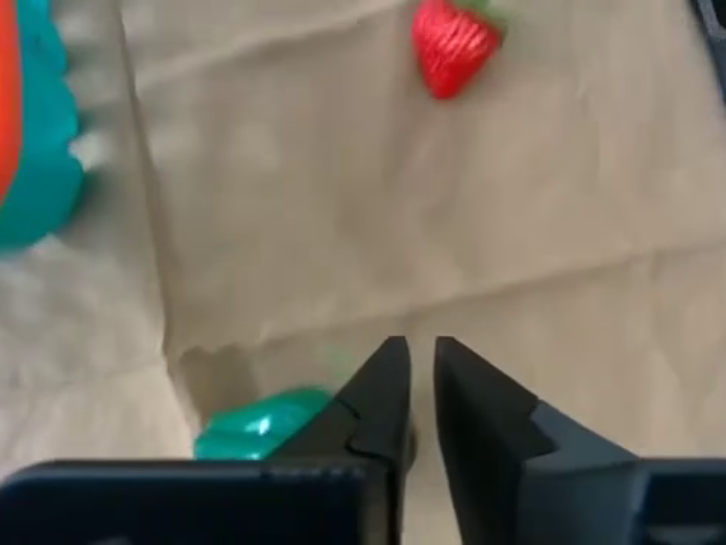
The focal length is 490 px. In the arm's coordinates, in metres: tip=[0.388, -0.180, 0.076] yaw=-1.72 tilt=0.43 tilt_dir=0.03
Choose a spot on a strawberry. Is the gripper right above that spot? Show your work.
Strawberry: at (456, 43)
Going straight down, the gripper lands at: (429, 342)
Error right in the picture ≈ 0.010 m
Error up in the picture ≈ 0.106 m
Picture right, in the arm's axes = (cos(yaw), sin(yaw)) = (cos(-1.72), sin(-1.72)) = (-0.149, -0.989)
Picture up, in the arm's axes = (-sin(yaw), cos(yaw)) = (0.989, -0.149)
Move = error right * picture right + error up * picture up = 0.010 * (-0.149, -0.989) + 0.106 * (0.989, -0.149) = (0.103, -0.026) m
Target = tip + move = (0.388, -0.180) + (0.103, -0.026) = (0.491, -0.206) m
Length of the move = sqrt(0.103^2 + (-0.026)^2) = 0.106 m
Lined up (within 0.02 m)? 0.106 >= 0.02, so no
